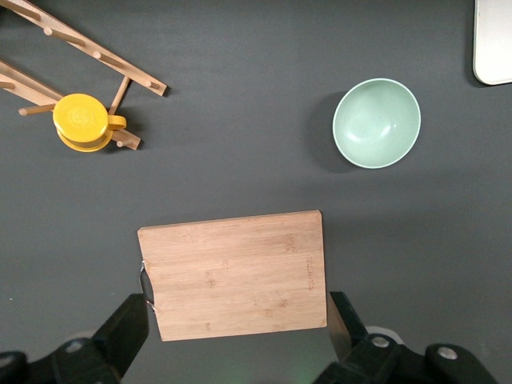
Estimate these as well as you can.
Does the board at (242, 275) surpass 600 millimeters in width? Yes or no?

no

